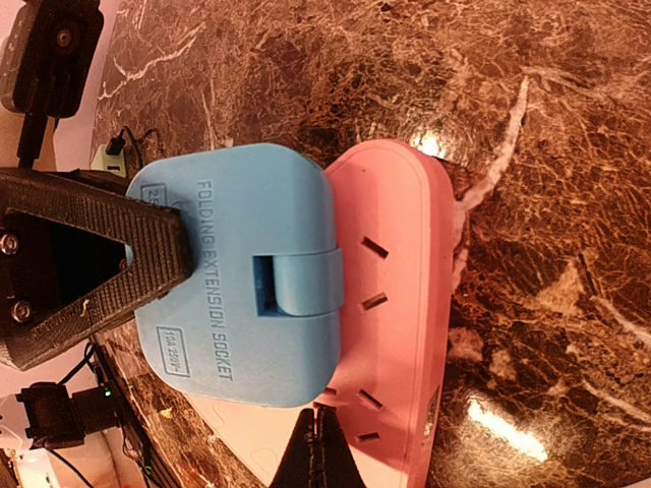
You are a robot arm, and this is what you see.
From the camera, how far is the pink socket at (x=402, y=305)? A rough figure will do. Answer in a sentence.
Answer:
The pink socket at (x=402, y=305) has a depth from the camera of 82 mm.
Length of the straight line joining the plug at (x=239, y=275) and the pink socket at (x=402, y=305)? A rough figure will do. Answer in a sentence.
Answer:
A string stretched from the plug at (x=239, y=275) to the pink socket at (x=402, y=305) would measure 40 mm.
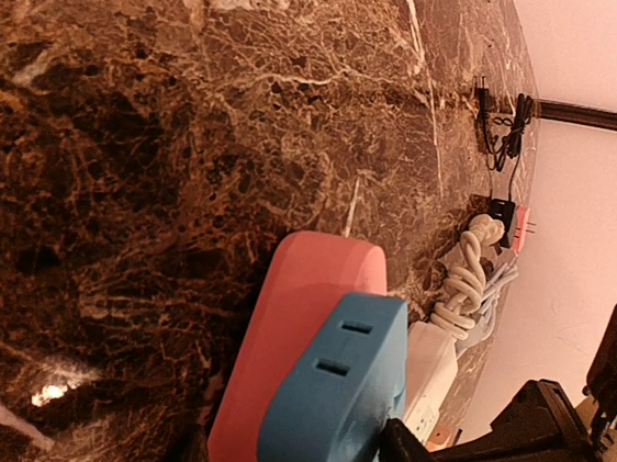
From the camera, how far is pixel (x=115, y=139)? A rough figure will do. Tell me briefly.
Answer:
Pixel (x=115, y=139) has a depth from the camera of 76 mm.
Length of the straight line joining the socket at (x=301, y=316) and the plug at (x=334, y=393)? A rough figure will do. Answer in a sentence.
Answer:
A string stretched from the socket at (x=301, y=316) to the plug at (x=334, y=393) would measure 35 mm.
